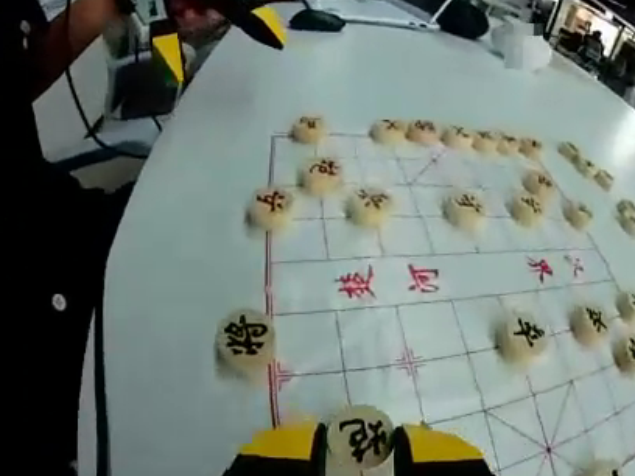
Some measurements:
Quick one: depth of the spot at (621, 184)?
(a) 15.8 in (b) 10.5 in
b
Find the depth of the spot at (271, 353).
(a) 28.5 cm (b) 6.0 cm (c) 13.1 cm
c
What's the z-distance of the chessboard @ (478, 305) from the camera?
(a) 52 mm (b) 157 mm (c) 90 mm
b
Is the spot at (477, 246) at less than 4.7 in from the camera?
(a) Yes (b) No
b
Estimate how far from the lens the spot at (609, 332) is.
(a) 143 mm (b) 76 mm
a
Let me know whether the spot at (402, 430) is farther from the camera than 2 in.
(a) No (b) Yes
b
